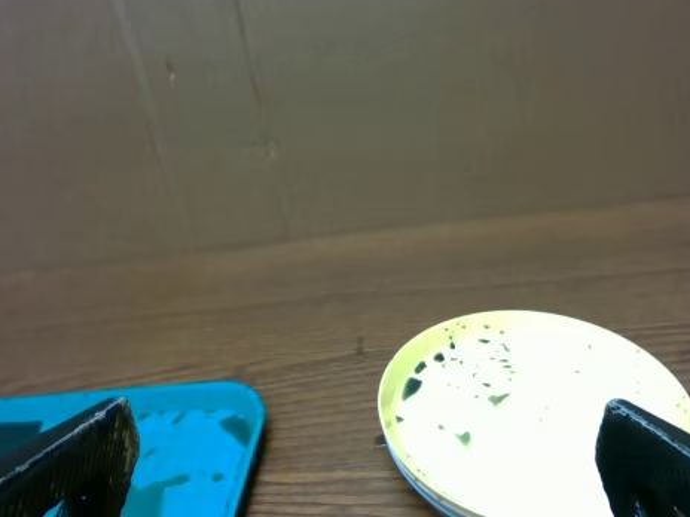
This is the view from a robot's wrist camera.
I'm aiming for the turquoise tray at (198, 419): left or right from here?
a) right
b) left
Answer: b)
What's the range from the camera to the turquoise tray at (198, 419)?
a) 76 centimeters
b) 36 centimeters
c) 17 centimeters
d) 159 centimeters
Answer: b)
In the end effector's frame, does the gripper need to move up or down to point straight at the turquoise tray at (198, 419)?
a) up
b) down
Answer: b)
